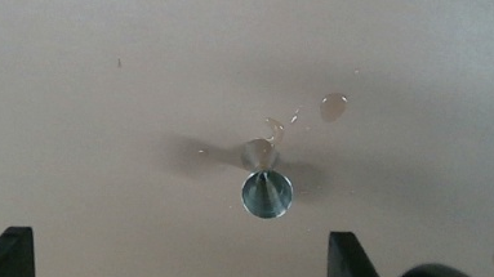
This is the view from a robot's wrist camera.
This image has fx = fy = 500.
Query: lateral offset of the metal jigger from the gripper fingers in mm? Digits only. Use signs: + is right.
Result: +62
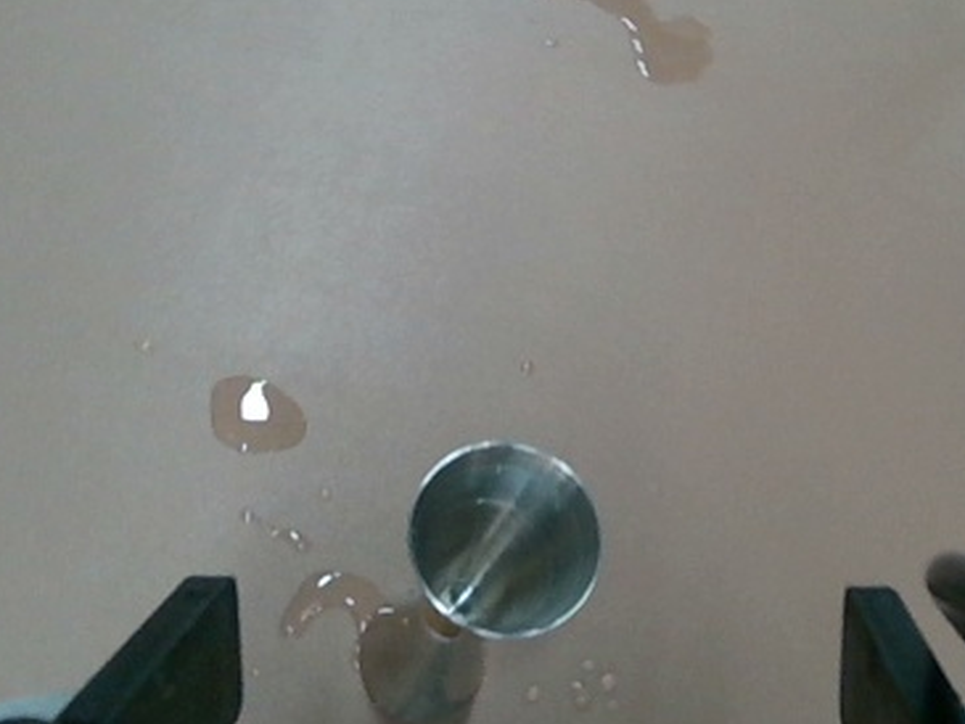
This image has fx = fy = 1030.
Query: lateral offset of the metal jigger from the gripper fingers in mm? Digits only. Use signs: + is right.
Result: -15
